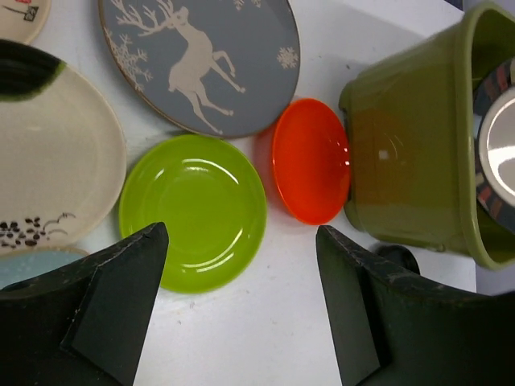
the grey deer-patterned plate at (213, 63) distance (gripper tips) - 238 mm
